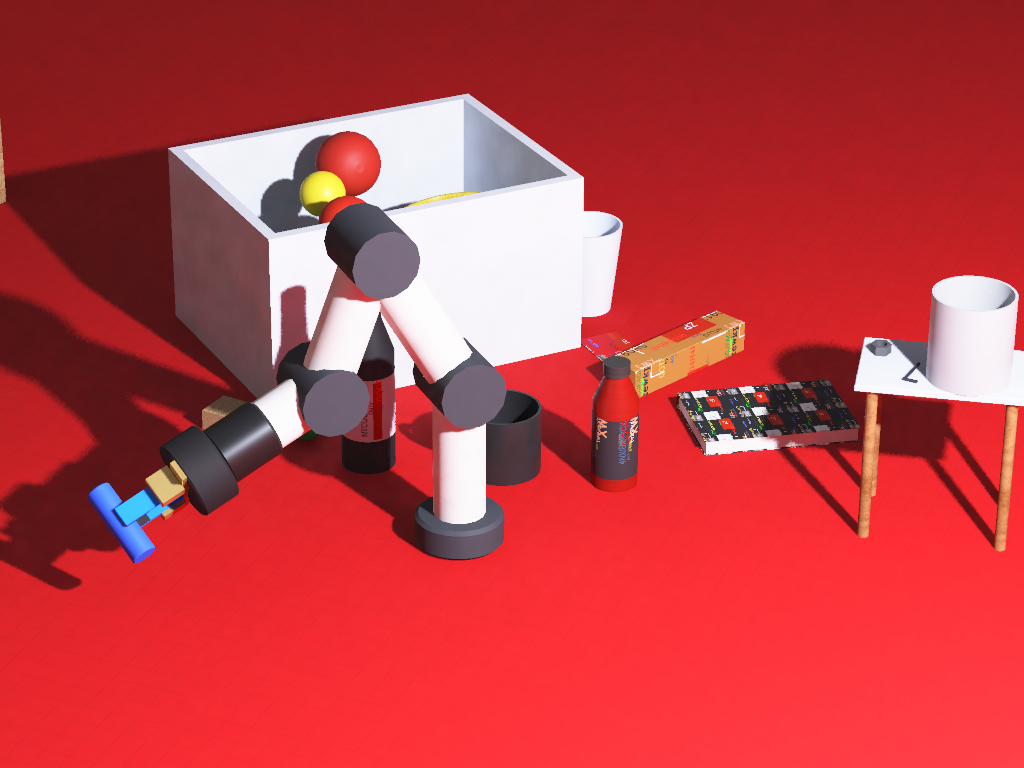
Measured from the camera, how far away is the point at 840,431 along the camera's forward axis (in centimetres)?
348.3

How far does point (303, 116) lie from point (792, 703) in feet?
5.342

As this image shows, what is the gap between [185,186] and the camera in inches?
143.70

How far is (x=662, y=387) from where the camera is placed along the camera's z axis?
11.843ft

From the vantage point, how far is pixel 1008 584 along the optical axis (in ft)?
10.527

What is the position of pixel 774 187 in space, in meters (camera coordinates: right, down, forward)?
(0.352, -0.264, 4.147)

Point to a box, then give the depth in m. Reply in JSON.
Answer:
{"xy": [684, 351], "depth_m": 3.616}

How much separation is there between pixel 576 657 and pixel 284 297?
63.6 cm

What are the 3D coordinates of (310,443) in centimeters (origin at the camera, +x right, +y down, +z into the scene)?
(-22.7, 6.7, 347.8)

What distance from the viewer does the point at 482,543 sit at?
3239mm

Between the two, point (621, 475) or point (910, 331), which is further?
point (910, 331)

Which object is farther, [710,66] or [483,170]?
[710,66]

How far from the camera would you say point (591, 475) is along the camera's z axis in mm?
3394

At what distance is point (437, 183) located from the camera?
3860 millimetres

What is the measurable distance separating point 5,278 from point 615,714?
1.237m

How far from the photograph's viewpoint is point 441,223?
353.9 cm

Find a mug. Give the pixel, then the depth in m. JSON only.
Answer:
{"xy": [971, 335], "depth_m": 3.158}

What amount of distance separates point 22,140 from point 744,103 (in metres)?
1.022

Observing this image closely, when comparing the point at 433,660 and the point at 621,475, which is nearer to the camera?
the point at 433,660
